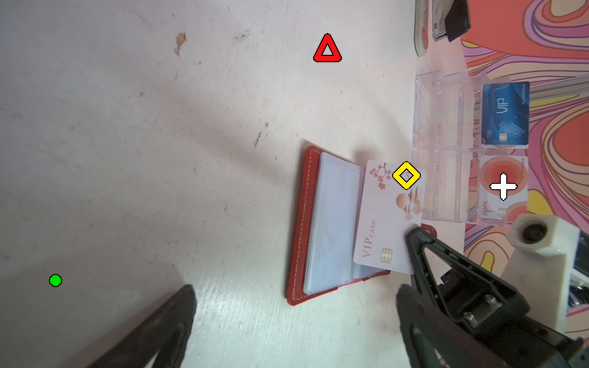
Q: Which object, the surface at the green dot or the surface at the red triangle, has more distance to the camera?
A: the surface at the red triangle
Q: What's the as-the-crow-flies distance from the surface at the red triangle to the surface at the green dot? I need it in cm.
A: 19.8 centimeters
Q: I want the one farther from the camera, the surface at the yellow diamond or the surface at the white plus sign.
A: the surface at the white plus sign
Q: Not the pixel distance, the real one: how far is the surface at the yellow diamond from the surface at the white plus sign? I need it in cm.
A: 22.1 centimeters
